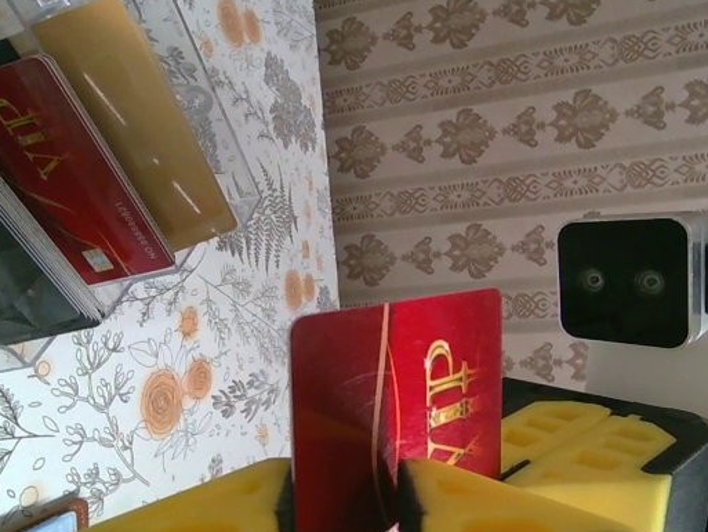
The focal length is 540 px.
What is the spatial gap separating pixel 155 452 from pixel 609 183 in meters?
0.553

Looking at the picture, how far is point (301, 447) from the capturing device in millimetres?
78

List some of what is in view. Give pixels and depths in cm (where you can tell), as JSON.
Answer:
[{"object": "amber card", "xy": [135, 119], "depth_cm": 18.6}, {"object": "clear rack", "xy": [203, 181]}]

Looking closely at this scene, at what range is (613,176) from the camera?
620 mm

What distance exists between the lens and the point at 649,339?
0.552ft

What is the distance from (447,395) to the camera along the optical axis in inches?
4.07

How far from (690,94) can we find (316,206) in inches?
16.76

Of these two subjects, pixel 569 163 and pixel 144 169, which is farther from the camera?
pixel 569 163

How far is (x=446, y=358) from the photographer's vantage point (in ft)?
0.338

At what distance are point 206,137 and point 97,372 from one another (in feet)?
0.630

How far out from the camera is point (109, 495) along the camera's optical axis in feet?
0.879

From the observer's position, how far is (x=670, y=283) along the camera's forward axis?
0.163 m

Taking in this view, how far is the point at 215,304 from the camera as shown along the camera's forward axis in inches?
15.04

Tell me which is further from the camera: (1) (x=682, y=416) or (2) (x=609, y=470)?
(1) (x=682, y=416)

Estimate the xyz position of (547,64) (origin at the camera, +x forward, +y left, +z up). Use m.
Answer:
(0.639, -0.225, 0.235)

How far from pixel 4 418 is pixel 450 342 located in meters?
0.205

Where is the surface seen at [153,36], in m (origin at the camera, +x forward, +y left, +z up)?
(0.340, 0.127, 0.145)
